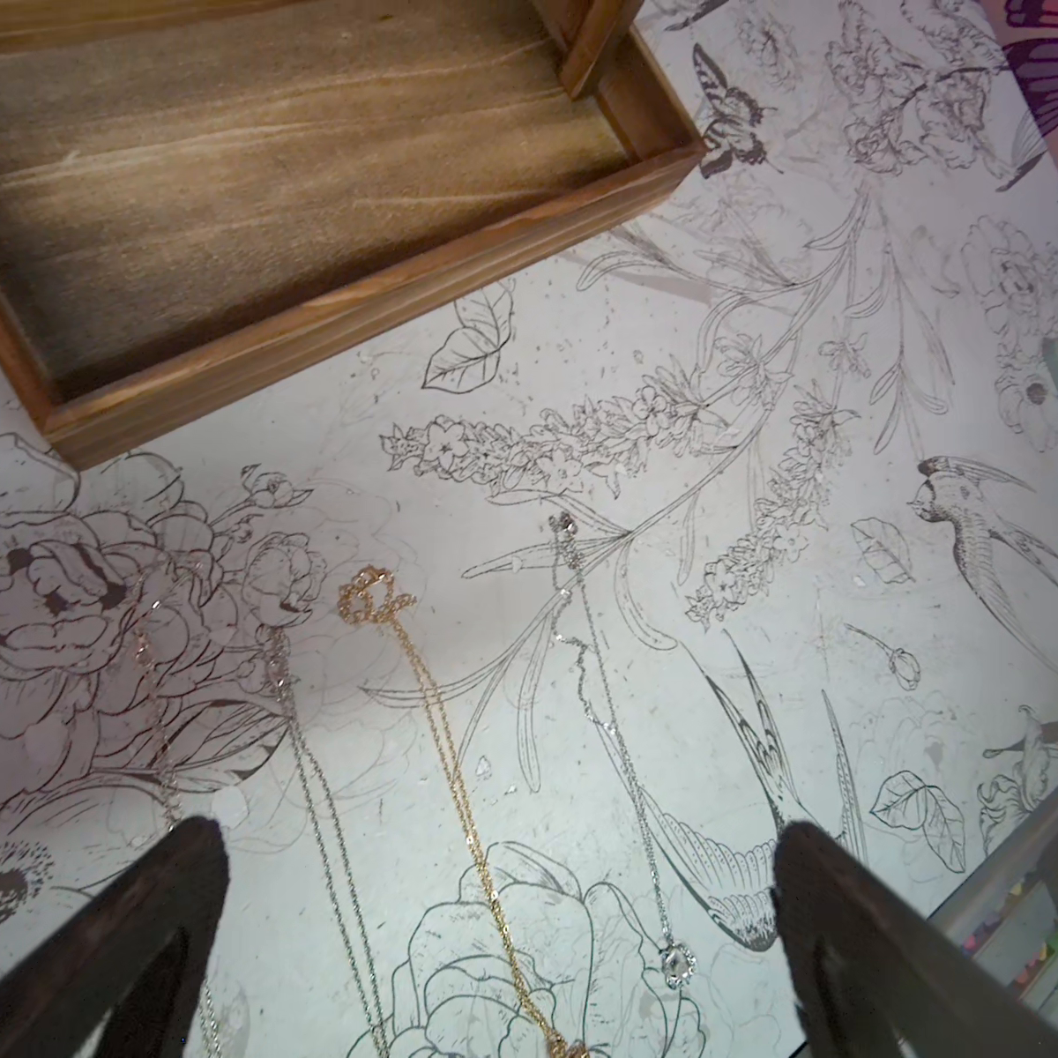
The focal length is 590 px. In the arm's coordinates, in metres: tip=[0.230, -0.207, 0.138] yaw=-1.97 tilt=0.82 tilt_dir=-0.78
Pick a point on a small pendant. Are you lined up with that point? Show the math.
Small pendant: pixel (675, 957)
Where the gripper would land if lowered vertically: (372, 768)
Gap right in the picture: about 0.125 m
Gap up in the picture: about -0.072 m
Picture right, in the arm's axes = (cos(yaw), sin(yaw)) = (cos(-1.97), sin(-1.97)) = (-0.389, -0.921)
Picture up, in the arm's axes = (-sin(yaw), cos(yaw)) = (0.921, -0.389)
Move = gap right * picture right + gap up * picture up = 0.125 * (-0.389, -0.921) + (-0.072) * (0.921, -0.389) = (-0.115, -0.087) m
Goal = tip + move = (0.230, -0.207) + (-0.115, -0.087) = (0.115, -0.294) m
Distance to move = sqrt((-0.115)^2 + (-0.087)^2) = 0.144 m
Lined up (within 0.02 m)? 0.144 >= 0.02, so no
